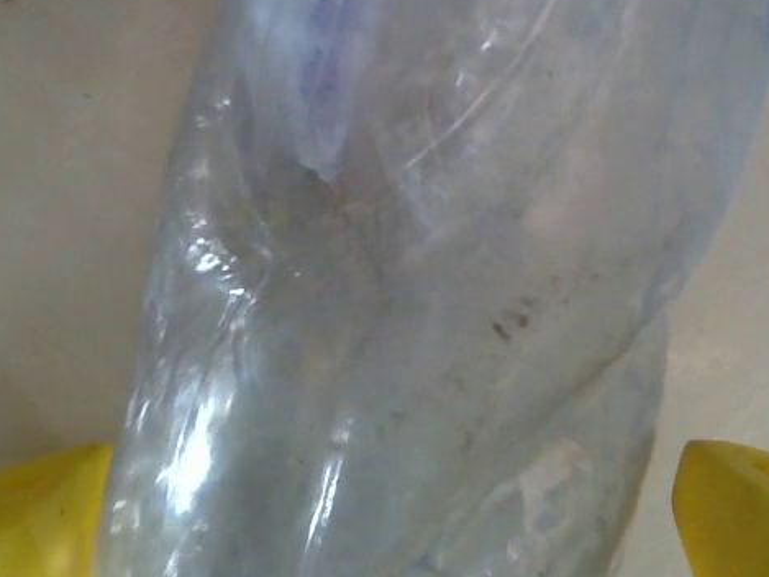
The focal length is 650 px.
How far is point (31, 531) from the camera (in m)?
0.071
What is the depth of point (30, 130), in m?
0.088
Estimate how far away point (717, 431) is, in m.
0.112
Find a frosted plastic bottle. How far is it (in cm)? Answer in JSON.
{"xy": [481, 81], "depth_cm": 9.8}
